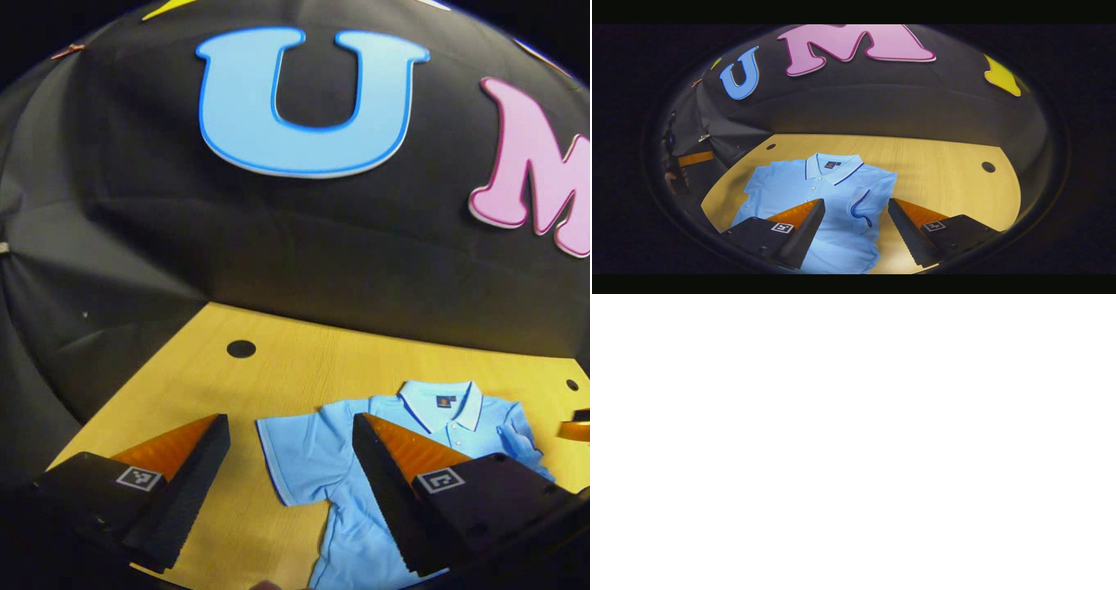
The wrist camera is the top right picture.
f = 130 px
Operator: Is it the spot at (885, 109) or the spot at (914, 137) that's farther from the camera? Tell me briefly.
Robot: The spot at (914, 137) is farther.
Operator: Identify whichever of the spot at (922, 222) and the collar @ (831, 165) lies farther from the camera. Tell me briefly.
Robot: The collar @ (831, 165) sits farther back.
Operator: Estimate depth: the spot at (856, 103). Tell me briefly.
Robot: Estimated at 33.8 cm.
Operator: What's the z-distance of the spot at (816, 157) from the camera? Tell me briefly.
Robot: Close to 37.8 cm.
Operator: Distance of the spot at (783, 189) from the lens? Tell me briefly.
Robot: About 29.4 cm from the camera.
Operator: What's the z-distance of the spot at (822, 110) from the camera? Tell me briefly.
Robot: 38.4 cm or so.
